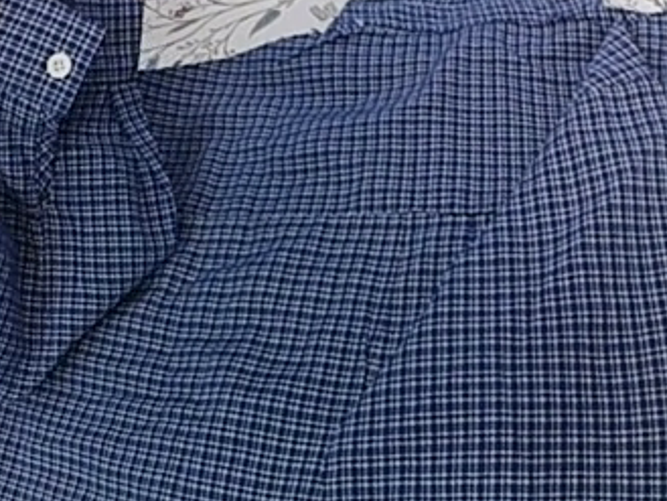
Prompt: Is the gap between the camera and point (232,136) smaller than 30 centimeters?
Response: No.

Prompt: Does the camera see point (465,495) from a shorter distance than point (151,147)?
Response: Yes.

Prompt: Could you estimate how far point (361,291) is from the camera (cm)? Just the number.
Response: 35.5

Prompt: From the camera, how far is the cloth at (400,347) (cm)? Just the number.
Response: 31.6

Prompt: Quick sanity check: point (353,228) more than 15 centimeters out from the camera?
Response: Yes.

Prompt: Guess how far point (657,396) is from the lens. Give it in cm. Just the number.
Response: 27.1

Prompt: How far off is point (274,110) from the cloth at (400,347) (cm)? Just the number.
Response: 19.7

